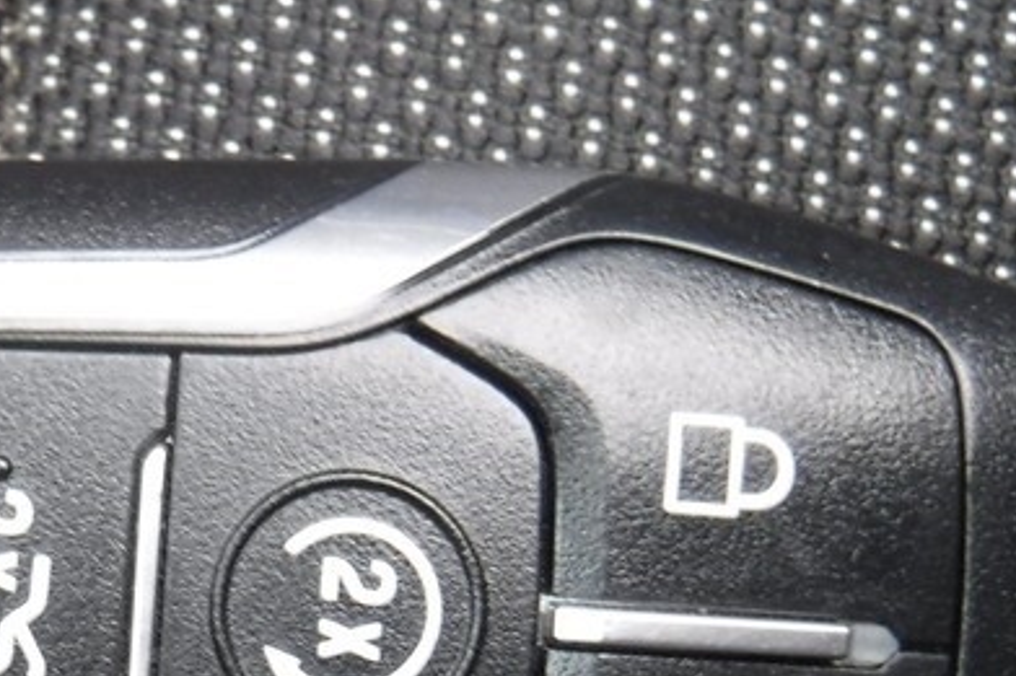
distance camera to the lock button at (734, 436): 16 centimeters
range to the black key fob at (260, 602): 16 centimeters
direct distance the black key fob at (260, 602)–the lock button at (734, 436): 2 centimeters
